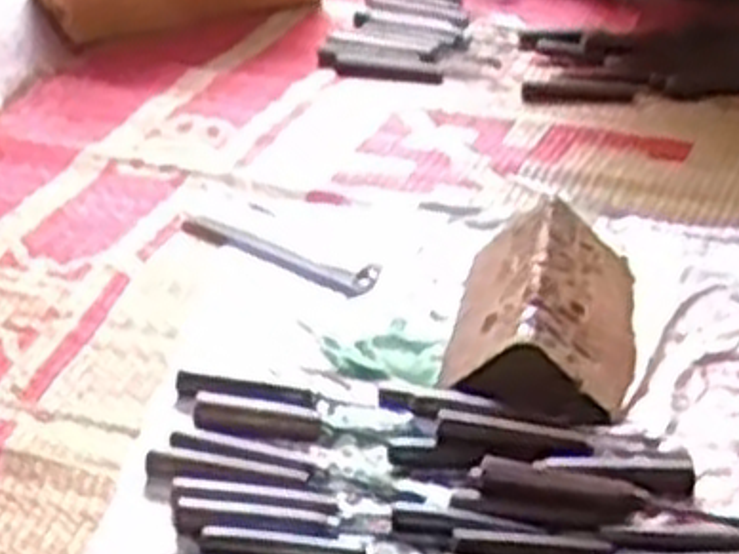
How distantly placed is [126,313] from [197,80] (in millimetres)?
378

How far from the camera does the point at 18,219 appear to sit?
1181 mm

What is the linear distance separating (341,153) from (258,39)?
27.5cm

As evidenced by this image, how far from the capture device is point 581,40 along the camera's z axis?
1.404 metres

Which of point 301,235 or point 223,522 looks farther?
point 301,235

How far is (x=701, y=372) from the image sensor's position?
101.0cm

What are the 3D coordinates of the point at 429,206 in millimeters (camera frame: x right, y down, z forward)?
(51, -60, 1174)

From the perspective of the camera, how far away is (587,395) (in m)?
0.965

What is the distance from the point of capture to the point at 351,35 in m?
1.421

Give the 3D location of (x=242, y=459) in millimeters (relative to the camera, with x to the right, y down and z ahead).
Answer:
(-87, 126, 924)

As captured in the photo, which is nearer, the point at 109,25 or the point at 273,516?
the point at 273,516

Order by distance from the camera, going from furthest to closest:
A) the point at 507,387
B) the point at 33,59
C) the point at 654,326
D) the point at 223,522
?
the point at 33,59
the point at 654,326
the point at 507,387
the point at 223,522

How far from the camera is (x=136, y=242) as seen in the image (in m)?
1.151

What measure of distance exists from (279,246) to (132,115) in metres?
0.264

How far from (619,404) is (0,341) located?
1.548 ft

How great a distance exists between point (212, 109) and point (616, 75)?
0.393 m

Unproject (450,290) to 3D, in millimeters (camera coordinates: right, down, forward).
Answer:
(65, 11, 1096)

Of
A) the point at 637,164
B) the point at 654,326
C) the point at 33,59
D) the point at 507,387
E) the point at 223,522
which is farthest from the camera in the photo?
the point at 33,59

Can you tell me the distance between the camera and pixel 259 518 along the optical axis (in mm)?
879

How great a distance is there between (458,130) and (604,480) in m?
0.506

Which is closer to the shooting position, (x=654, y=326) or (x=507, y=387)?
(x=507, y=387)

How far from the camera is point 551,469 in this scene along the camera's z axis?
89.9 cm

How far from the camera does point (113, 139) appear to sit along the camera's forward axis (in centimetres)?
127.6
